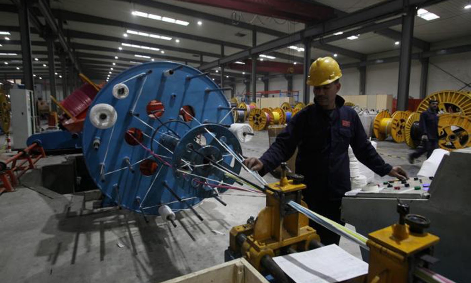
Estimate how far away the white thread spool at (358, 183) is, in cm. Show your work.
Edges: (351, 184), (367, 180)
Actual size ≈ 19.6 cm
Apparent size = √((367 − 351)² + (184 − 180)²) = 16 px
Focal length ≈ 270 px
Distance from the camera = focal length × actual size ÷ apparent size = 270 × 19.6 ÷ 16 = 330.8 cm
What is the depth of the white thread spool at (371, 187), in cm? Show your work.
Edges: (361, 188), (378, 188)
Actual size ≈ 8.8 cm
Apparent size = 378 − 361 = 17 px
Distance from the camera = focal length × actual size ÷ apparent size = 270 × 8.8 ÷ 17 = 139.8 cm
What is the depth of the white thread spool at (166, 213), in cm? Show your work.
Edges: (161, 205), (173, 220)
Actual size ≈ 14.6 cm
Apparent size = √((173 − 161)² + (220 − 205)²) = 19 px
Distance from the camera = focal length × actual size ÷ apparent size = 270 × 14.6 ÷ 19 = 207.5 cm
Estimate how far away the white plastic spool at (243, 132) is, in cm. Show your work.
Edges: (228, 129), (253, 129)
Actual size ≈ 17.3 cm
Apparent size = 253 − 228 = 25 px
Distance from the camera = focal length × actual size ÷ apparent size = 270 × 17.3 ÷ 25 = 186.8 cm
